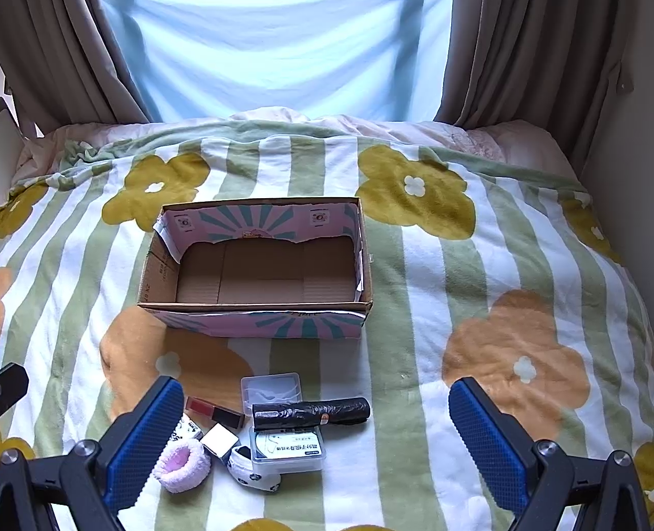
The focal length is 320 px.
Question: What depth would a depth sensor at the camera report for the blue sheet at (273, 33)? Give it in millimetres.
Answer: I'd estimate 708 millimetres.

Question: Distance from camera: which is greater, the white patterned sock at (253, 479) or the red lipstick at (214, 409)?
Answer: It would be the red lipstick.

Question: What is the distance between the camera and the pink fluffy scrunchie at (183, 464)? Give it in millimetres.
Answer: The camera is 279 millimetres from the pink fluffy scrunchie at (183, 464).

Question: What's the difference between how far the surface at (501, 314) is and how far the surface at (127, 502) is from the camera? Give it in millimetres.
Answer: By about 371 millimetres.

Question: I want to know how far the surface at (199, 522) is from the camera. Give it in millimetres.
Answer: Maybe 249 millimetres.

Question: Can you see whether the surface at (361, 481) or the surface at (377, 60) is farther from the camera?
Answer: That would be the surface at (377, 60).

Question: Need depth of the surface at (549, 151) from the camera. Give it in millimetres.
Answer: The depth is 667 millimetres.

Question: dist the blue sheet at (273, 33) to the white patterned sock at (253, 479)? Give it in millimetres.
Answer: Close to 999 millimetres.

